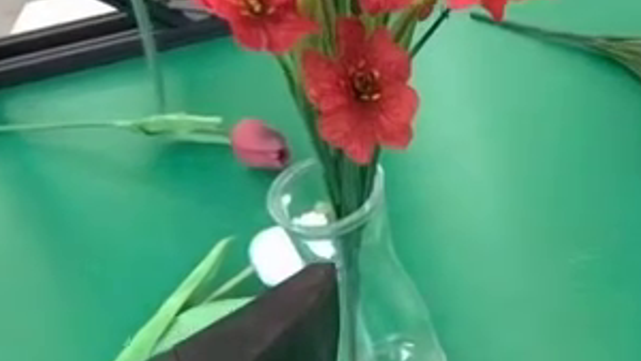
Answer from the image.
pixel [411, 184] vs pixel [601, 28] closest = pixel [411, 184]
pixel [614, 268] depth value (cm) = 37.9
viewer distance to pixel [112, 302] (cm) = 46.6
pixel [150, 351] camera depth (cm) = 40.7
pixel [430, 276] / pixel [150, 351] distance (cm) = 16.4
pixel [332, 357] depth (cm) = 10.1
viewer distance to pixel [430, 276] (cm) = 41.1
